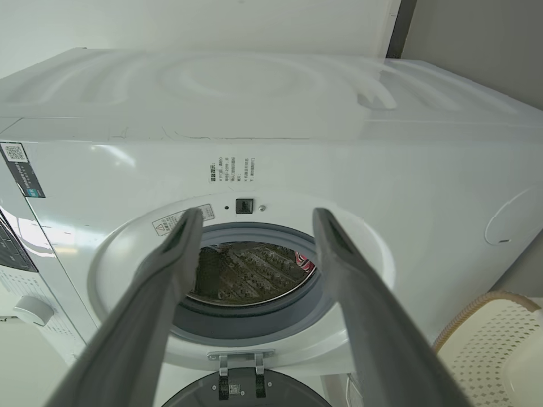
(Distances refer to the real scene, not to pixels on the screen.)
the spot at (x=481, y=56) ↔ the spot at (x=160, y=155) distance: 64.5cm
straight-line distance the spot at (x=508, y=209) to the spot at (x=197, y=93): 47.6cm
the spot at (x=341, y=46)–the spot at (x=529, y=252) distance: 66.4cm
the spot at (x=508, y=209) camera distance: 40.6cm
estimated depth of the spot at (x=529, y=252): 47.7cm
